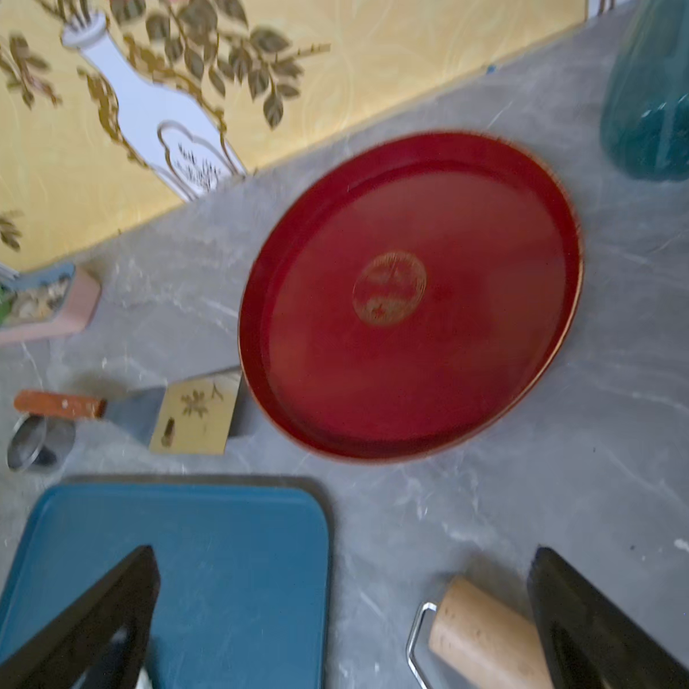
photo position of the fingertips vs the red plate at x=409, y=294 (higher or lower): lower
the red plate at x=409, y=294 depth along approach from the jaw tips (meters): 0.267
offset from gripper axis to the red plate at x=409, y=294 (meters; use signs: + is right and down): +0.062, +0.028
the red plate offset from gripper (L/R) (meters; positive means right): +0.062
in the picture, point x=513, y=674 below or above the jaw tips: below
